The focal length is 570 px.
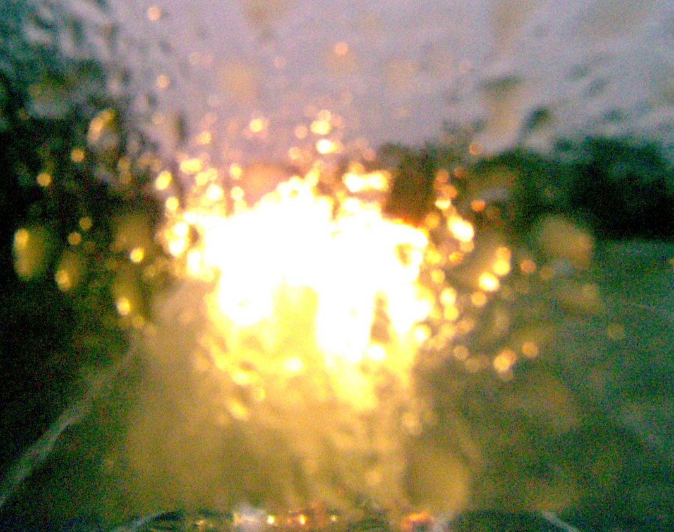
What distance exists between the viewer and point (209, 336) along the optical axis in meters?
7.60

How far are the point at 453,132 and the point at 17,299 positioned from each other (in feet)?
171

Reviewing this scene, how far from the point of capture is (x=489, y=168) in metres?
58.3

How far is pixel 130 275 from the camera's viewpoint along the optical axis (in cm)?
1693

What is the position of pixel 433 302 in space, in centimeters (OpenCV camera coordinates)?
(166, 65, 1113)

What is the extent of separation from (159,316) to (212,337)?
2239 millimetres

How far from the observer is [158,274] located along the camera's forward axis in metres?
16.1

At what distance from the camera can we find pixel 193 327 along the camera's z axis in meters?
8.41

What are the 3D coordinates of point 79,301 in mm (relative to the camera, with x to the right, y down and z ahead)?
(-5721, 797, 12038)

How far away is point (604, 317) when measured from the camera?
387 inches

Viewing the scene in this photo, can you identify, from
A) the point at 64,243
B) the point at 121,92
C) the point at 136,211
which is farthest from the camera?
the point at 136,211

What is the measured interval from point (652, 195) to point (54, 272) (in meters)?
35.9

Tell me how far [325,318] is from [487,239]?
81.3 feet

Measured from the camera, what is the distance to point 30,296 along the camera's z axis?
43.5 feet

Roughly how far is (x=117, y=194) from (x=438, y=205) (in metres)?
32.8

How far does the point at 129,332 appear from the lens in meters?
8.56

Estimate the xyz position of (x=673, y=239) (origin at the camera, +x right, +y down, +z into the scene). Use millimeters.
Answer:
(22947, -2043, 44154)

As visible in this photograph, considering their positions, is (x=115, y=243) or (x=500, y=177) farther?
(x=500, y=177)

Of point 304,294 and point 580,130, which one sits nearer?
point 304,294

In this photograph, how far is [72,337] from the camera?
7.94 metres

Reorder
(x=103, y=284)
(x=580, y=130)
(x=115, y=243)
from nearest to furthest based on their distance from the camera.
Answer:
(x=103, y=284), (x=115, y=243), (x=580, y=130)

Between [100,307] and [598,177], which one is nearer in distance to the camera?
[100,307]

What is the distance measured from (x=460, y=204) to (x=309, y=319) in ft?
134
